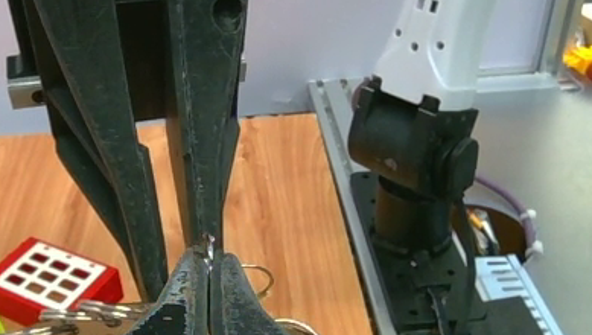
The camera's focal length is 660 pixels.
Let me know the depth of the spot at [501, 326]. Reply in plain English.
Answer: 0.504 m, roughly.
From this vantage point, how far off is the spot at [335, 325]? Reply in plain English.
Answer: I'd estimate 0.507 m.
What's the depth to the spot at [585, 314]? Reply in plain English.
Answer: 0.520 m from the camera.
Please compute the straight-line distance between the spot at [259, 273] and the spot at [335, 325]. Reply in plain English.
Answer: Best guess: 0.083 m.
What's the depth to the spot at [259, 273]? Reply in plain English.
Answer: About 0.553 m from the camera.
